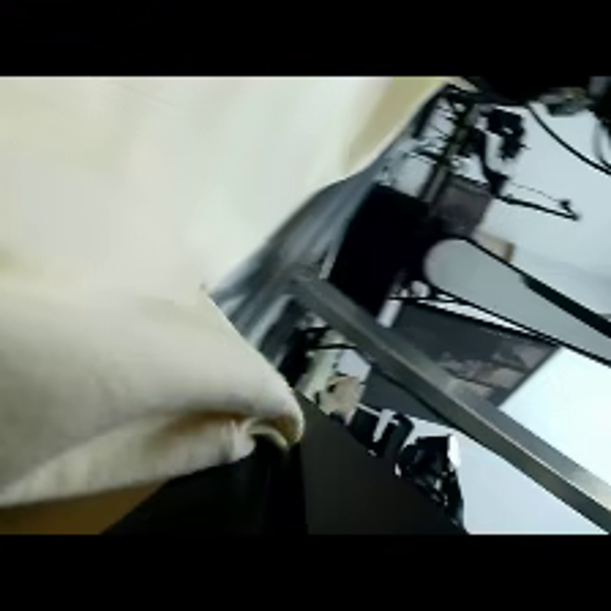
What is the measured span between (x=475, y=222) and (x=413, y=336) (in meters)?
1.714

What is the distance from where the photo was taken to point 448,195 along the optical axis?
3050mm

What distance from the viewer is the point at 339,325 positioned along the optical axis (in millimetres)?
508

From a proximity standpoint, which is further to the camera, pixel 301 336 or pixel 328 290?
pixel 301 336

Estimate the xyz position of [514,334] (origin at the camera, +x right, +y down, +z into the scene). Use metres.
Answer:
(0.524, 0.041, 1.494)

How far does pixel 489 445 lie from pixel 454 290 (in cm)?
21.9

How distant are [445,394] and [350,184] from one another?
25.8 cm

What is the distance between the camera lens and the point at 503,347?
152.6 centimetres

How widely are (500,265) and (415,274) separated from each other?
0.268ft

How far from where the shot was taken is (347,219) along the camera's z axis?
2.126 ft

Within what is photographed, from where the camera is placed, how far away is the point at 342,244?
0.673m

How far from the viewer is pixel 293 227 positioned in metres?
0.527

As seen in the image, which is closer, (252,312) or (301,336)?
(252,312)

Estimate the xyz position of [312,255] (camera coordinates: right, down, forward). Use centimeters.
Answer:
(2.4, -5.3, 56.7)

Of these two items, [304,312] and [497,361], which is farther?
[497,361]

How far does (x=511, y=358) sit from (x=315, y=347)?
883 mm

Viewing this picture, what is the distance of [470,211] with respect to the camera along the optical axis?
3.059 meters

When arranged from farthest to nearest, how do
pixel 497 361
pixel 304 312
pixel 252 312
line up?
pixel 497 361, pixel 304 312, pixel 252 312

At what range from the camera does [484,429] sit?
466 mm

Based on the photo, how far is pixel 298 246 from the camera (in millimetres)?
560

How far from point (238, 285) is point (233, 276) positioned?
23 millimetres

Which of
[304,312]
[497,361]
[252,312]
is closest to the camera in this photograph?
[252,312]

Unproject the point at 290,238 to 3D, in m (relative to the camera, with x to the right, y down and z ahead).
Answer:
(0.005, -0.064, 0.538)
